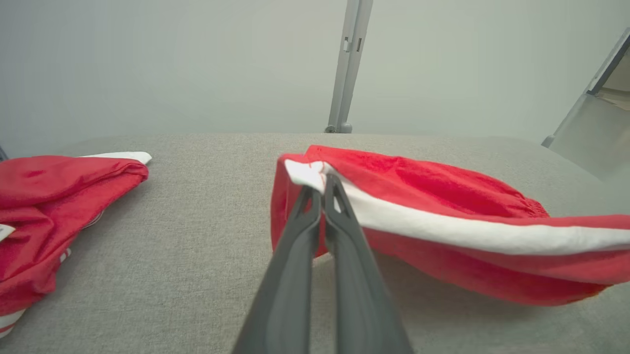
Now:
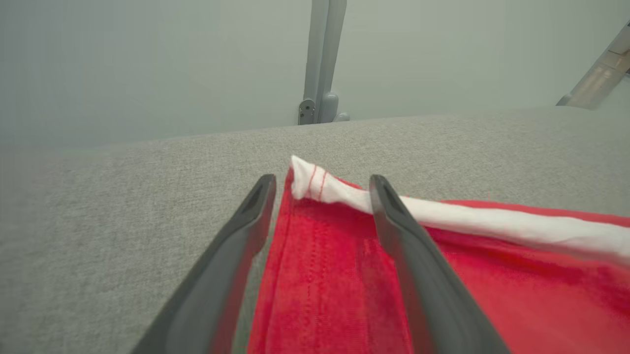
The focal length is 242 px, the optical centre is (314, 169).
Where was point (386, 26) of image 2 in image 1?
[383, 82]
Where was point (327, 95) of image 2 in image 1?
[344, 124]
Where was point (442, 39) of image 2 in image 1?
[425, 91]
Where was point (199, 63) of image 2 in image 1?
[268, 100]
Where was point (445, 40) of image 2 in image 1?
[427, 91]
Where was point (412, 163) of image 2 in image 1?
[368, 147]
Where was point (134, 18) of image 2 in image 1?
[239, 75]
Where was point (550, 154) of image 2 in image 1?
[449, 152]
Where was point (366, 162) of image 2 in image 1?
[347, 144]
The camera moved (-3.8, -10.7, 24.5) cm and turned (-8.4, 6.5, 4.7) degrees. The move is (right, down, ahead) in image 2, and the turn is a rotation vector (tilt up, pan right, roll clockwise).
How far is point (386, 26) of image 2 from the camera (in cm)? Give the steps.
Same point in image 1: (383, 82)
Lens distortion: small
Corrected for the turn = (383, 82) rotated by (8.4, -6.5, -4.7) degrees = (349, 38)
Parallax in x = 349 - 386 = -37 px
Pixels from centre = 349 - 314 = 35 px
Depth = (focal length * move right - pixels from centre * move ahead) / parallax = (242 * (-3.8) - 35 * 24.5) / (-37) = (-919.6 - 857.5) / (-37) = -1777.1 / (-37) = 48.0 cm
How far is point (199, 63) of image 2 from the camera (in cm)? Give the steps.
Same point in image 1: (268, 100)
Lens distortion: small
Corrected for the turn = (268, 100) rotated by (8.4, -6.5, -4.7) degrees = (228, 62)
Parallax in x = 228 - 199 = 29 px
Pixels from centre = 228 - 314 = -86 px
Depth = (focal length * move right - pixels from centre * move ahead) / parallax = (242 * (-3.8) - (-86) * 24.5) / 29 = (-919.6 - (-2107)) / 29 = 1187.4 / 29 = 40.9 cm
